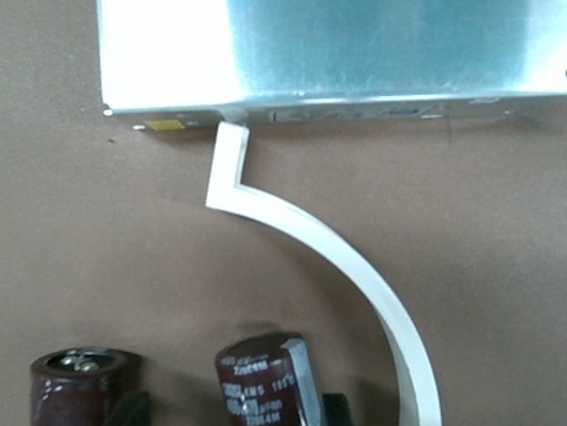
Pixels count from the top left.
Looking through the camera, the flat shiny metal plate @ (346, 7) is about 14.2cm away.
The range from the camera to the white curved plastic strip @ (363, 271) is 15.8cm.
The photo places the dark-brown capacitor @ (267, 412) at a depth of 15.5cm.
